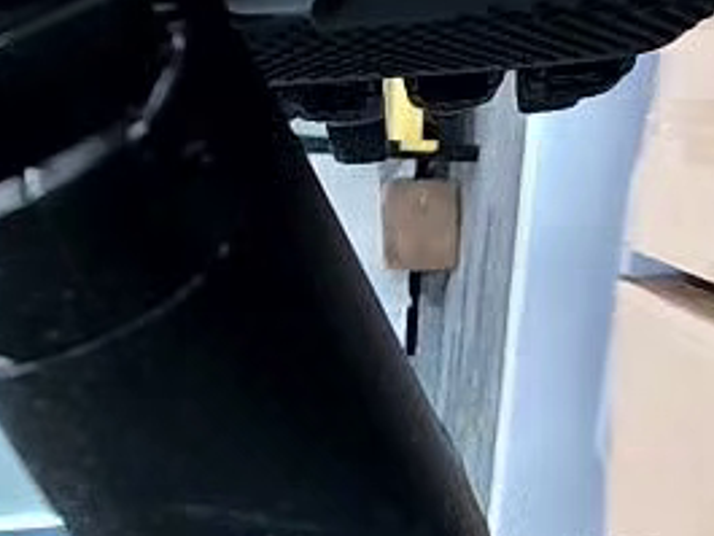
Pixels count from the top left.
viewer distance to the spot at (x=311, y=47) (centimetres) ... 8
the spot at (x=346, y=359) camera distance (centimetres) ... 8
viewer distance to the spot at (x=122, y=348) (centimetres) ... 7
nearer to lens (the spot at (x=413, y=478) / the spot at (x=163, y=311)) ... spot at (x=163, y=311)
